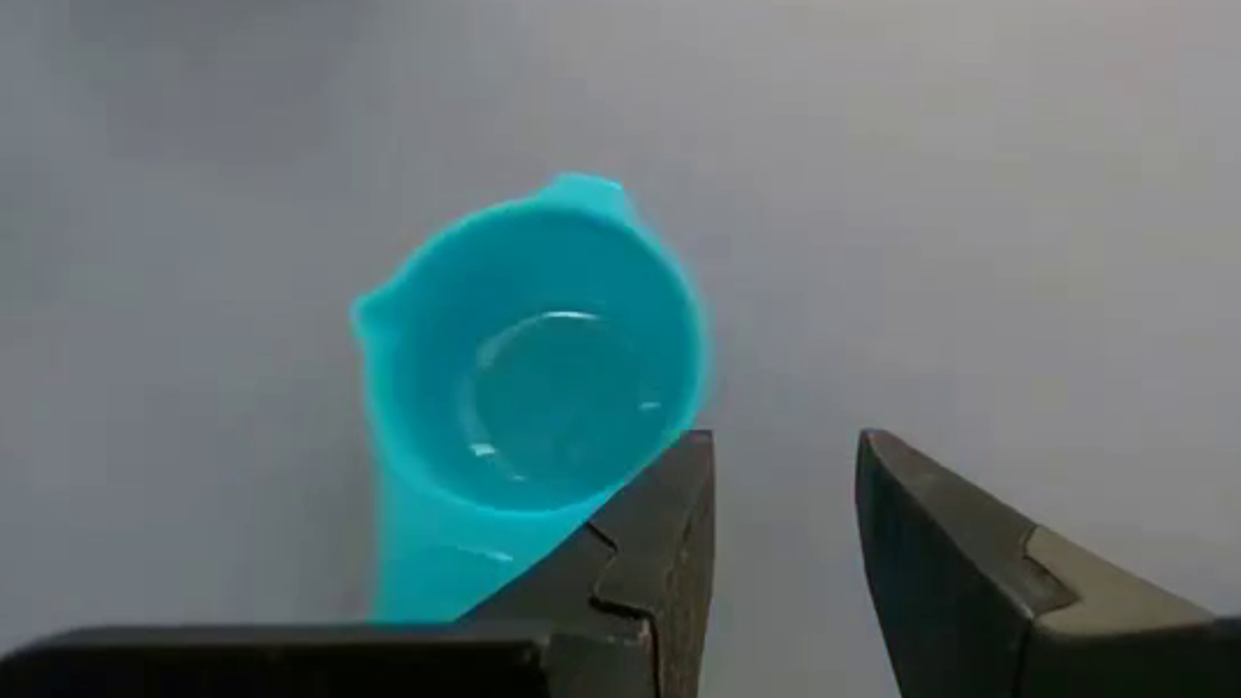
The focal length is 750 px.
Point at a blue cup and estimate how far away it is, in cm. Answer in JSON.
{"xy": [532, 333], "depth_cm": 19.2}
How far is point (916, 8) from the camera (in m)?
0.239
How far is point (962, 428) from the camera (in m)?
0.198
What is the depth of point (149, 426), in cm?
18.7
